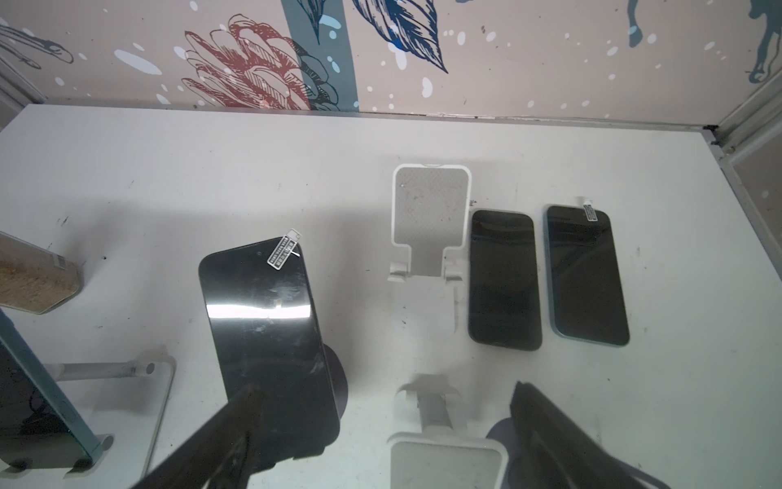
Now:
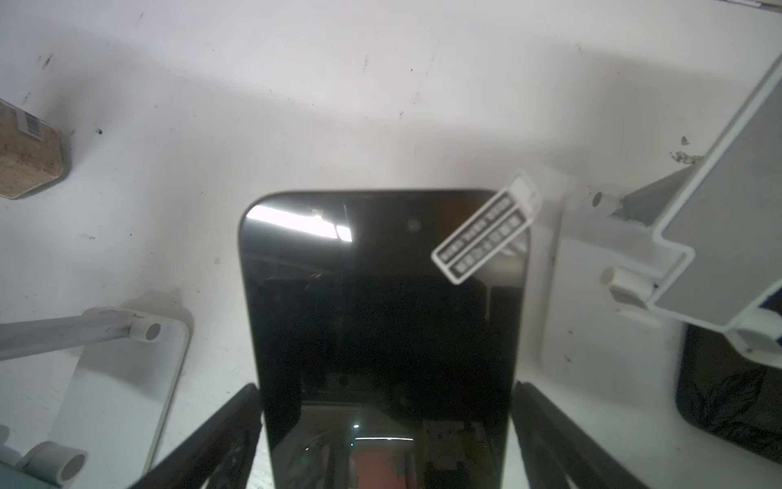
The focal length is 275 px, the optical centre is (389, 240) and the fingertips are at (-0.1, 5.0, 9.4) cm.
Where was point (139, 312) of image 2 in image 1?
[139, 361]
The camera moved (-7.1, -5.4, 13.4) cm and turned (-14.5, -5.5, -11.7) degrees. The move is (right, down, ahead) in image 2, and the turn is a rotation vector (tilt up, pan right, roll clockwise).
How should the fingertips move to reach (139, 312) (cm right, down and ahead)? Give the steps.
In image 1: (139, 361)
Lens distortion: small
Corrected for the turn = (139, 361) rotated by (14.5, 5.5, 11.7) degrees = (184, 236)
Shift in y = 236 − 312 = -76 px
Pixels from centre = 236 − 240 = -4 px
Depth = (focal length × move down − pixels from centre × move ahead) / shift = (275 × (-5.4) − (-4) × 13.4) / (-76) = (-1485 − (-53.6)) / (-76) = -1431.4 / (-76) = 18.8 cm
Right of the camera ≈ -17.1 cm
Down from the camera ≈ 4.6 cm
From the fingertips = (right, down, depth) − fingertips = (-17.1, 4.6, 18.8) − (-0.1, 5.0, 9.4) = (-17.0, -0.4, 9.4) cm
Between the fingers? no
